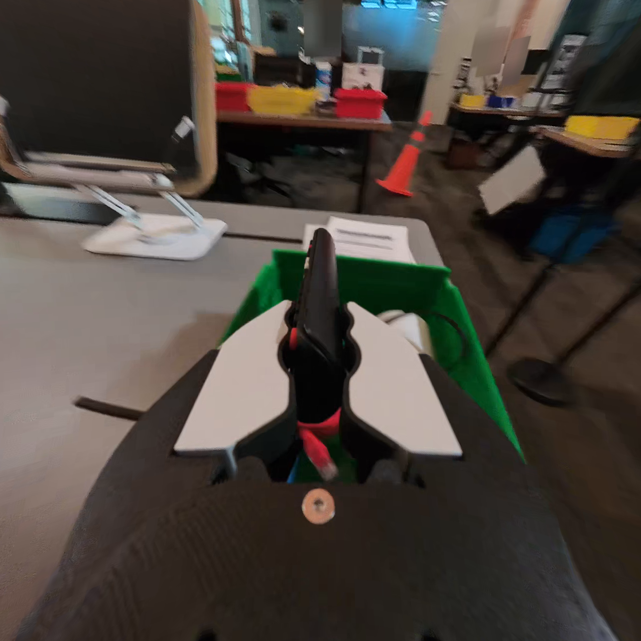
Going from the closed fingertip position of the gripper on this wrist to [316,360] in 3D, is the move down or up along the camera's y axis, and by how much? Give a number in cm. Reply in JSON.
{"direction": "down", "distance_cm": 2.2}

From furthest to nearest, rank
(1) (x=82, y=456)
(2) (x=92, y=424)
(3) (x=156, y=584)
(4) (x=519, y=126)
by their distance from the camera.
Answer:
1. (4) (x=519, y=126)
2. (2) (x=92, y=424)
3. (1) (x=82, y=456)
4. (3) (x=156, y=584)

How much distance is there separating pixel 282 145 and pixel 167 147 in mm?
1524

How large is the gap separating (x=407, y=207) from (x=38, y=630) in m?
2.987

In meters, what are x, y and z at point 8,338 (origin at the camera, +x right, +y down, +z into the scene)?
(-0.396, 0.022, 0.341)

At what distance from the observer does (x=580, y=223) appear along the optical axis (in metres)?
0.689

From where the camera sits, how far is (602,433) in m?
1.049

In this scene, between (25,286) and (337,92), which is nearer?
(25,286)

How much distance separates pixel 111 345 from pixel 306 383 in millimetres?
352

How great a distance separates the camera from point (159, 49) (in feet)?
1.118

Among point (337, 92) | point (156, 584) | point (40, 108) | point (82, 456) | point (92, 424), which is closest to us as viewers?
point (156, 584)

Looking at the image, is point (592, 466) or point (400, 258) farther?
point (592, 466)

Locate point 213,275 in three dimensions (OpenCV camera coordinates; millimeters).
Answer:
(-183, -77, 460)

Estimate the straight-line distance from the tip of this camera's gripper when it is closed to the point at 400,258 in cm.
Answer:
42.5

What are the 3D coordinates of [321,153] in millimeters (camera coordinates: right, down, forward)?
(12, -2331, 3759)

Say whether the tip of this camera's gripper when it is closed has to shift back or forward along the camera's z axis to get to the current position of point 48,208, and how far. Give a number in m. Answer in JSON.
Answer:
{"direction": "forward", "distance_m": 0.476}

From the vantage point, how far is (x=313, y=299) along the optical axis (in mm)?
119

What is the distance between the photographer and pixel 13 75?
362 millimetres

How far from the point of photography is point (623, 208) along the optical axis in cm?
291.9

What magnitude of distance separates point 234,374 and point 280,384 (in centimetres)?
1.6

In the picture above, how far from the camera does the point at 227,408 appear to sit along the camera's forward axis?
7.4 cm

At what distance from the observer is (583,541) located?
803mm

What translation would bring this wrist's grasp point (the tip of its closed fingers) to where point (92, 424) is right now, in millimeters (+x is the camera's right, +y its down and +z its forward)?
(-225, 110, 120)

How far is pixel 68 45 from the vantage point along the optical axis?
1.141ft

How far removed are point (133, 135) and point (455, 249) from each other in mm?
2147

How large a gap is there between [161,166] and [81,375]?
29.4 centimetres

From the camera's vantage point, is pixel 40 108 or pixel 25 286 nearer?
pixel 40 108
